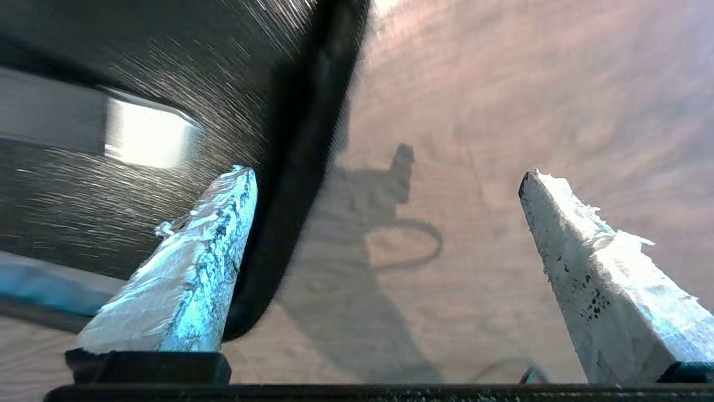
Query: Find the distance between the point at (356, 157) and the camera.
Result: That's 29.2 cm.
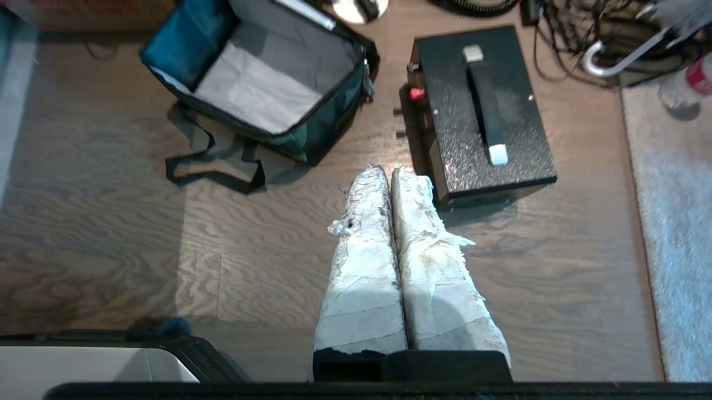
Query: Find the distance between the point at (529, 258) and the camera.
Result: That's 62.0 cm.
